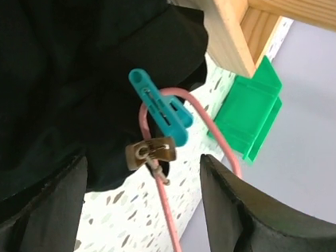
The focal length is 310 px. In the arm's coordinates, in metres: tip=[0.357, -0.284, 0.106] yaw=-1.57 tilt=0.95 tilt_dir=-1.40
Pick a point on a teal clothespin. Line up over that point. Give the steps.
Teal clothespin: at (162, 106)
Going straight down, the gripper lands at: (44, 101)
Error right in the image ~ 0.029 m
Error up in the image ~ 0.009 m
Image right, in the arm's axes = (cos(yaw), sin(yaw)) = (cos(-1.57), sin(-1.57)) = (0.001, -1.000)
Image up, in the arm's axes = (-sin(yaw), cos(yaw)) = (1.000, 0.001)
Move = error right * image right + error up * image up = 0.029 * (0.001, -1.000) + 0.009 * (1.000, 0.001) = (0.009, -0.029) m
Target = tip + move = (0.357, -0.284) + (0.009, -0.029) = (0.366, -0.313) m
Length of the move = sqrt(0.009**2 + (-0.029)**2) = 0.030 m
Already lined up (within 0.02 m)? 0.030 >= 0.02, so no
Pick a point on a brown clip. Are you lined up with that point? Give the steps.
Brown clip: at (153, 151)
Going straight down, the gripper lands at: (44, 101)
Error right in the image ~ 0.013 m
Error up in the image ~ -0.010 m
Image right, in the arm's axes = (cos(yaw), sin(yaw)) = (cos(-1.57), sin(-1.57)) = (0.001, -1.000)
Image up, in the arm's axes = (-sin(yaw), cos(yaw)) = (1.000, 0.001)
Move = error right * image right + error up * image up = 0.013 * (0.001, -1.000) + (-0.010) * (1.000, 0.001) = (-0.010, -0.013) m
Target = tip + move = (0.357, -0.284) + (-0.010, -0.013) = (0.347, -0.297) m
Length of the move = sqrt((-0.010)**2 + (-0.013)**2) = 0.016 m
Lined up (within 0.02 m)? 0.016 < 0.02, so yes
